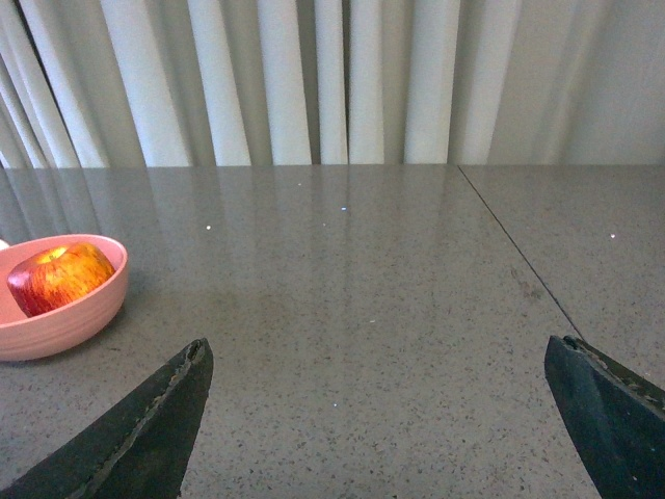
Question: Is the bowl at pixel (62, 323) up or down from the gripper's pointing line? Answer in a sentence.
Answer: To aim directly at the bowl at pixel (62, 323), the end effector must shift, in its own frame, down.

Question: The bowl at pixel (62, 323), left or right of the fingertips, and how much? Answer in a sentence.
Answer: The horizontal offset in the image from the tool tip to the bowl at pixel (62, 323) is 0.199 metres left.

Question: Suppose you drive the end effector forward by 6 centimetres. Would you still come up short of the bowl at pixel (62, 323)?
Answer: Yes

